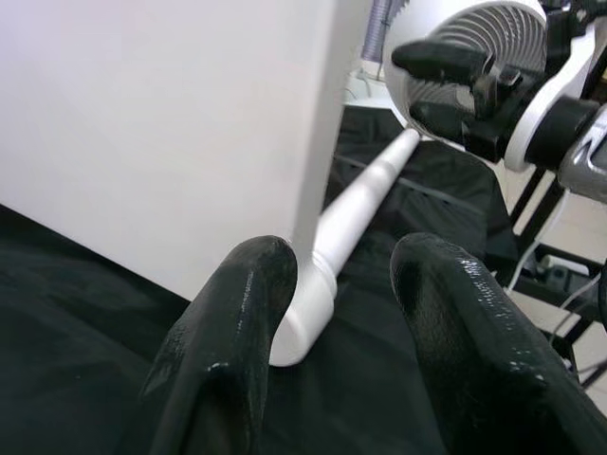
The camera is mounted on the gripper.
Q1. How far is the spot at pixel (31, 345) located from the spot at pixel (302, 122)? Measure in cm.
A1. The distance of the spot at pixel (31, 345) from the spot at pixel (302, 122) is about 18.8 centimetres.

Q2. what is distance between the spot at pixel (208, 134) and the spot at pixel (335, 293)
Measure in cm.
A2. Measured point to point, the spot at pixel (208, 134) and the spot at pixel (335, 293) are 13.6 centimetres apart.

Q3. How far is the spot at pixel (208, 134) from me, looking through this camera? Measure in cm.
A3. Along the camera's viewing axis, the spot at pixel (208, 134) is 18.0 centimetres out.

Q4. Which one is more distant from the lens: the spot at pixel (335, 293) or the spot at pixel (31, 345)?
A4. Comparing how far the spot at pixel (335, 293) and the spot at pixel (31, 345) are from the camera, the farther is the spot at pixel (335, 293).

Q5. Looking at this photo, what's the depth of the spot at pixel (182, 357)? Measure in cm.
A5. The distance from the camera to the spot at pixel (182, 357) is 5.9 centimetres.

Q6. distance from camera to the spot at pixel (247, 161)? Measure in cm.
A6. The camera is separated from the spot at pixel (247, 161) by 17.9 centimetres.

